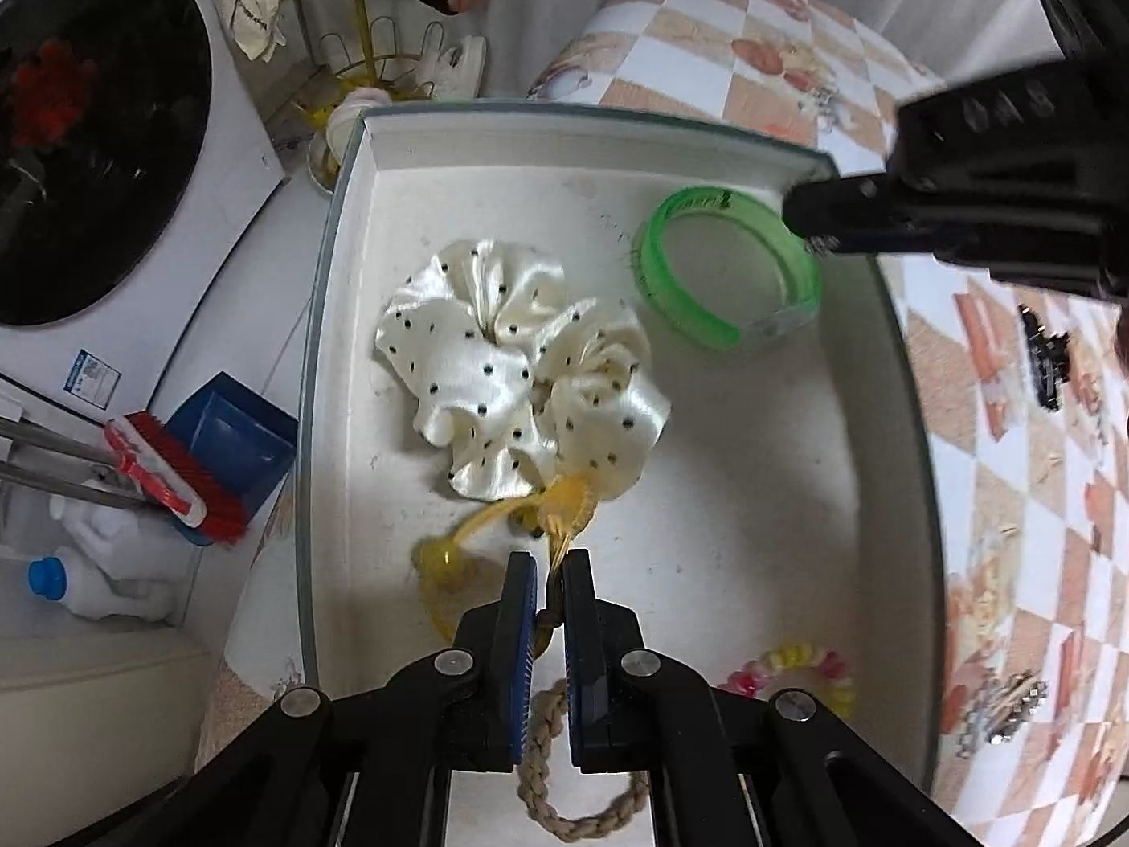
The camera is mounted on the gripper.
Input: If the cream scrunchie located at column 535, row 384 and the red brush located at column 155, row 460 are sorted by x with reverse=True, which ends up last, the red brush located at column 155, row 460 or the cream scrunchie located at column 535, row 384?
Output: the red brush
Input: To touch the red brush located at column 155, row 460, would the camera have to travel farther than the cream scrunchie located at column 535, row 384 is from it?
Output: yes
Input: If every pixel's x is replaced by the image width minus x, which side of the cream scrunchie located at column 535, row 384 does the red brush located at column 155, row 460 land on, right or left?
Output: right
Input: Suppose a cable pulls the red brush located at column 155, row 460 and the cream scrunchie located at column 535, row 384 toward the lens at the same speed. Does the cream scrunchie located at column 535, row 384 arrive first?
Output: yes
